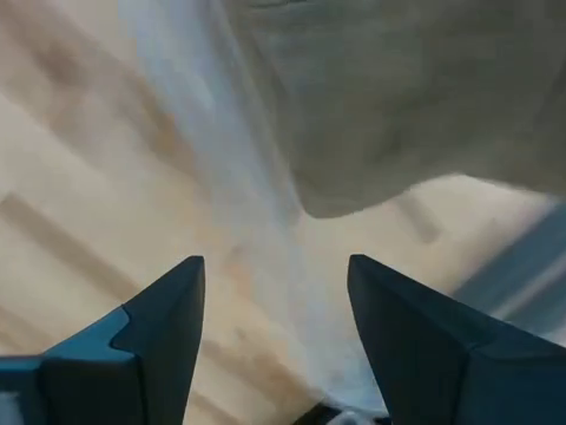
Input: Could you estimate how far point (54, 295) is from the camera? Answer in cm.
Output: 24.6 cm.
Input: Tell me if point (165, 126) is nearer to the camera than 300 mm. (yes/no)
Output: Yes
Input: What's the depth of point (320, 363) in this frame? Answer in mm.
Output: Approximately 307 mm.
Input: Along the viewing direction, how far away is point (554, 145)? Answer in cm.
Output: Depth: 27.2 cm.
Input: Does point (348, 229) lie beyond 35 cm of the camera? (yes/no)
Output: No
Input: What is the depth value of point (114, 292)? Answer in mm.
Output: I'd estimate 254 mm.
